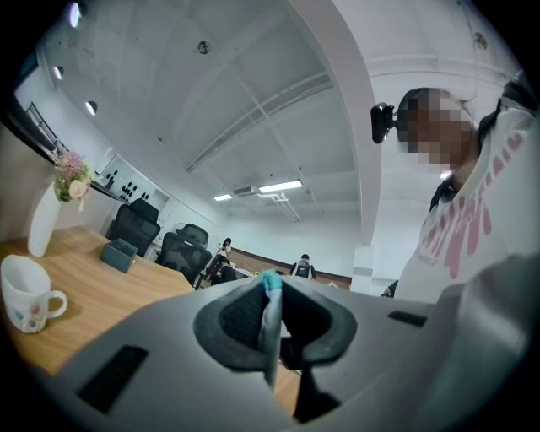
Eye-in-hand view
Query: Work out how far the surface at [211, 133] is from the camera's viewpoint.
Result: roughly 9.6 feet
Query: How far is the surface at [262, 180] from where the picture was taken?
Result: roughly 12.7 feet
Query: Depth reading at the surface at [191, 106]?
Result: roughly 7.4 feet
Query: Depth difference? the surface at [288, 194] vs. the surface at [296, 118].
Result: roughly 5.7 feet
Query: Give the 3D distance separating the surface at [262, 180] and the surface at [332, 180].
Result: roughly 6.7 feet
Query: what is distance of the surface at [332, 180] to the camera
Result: roughly 9.3 feet
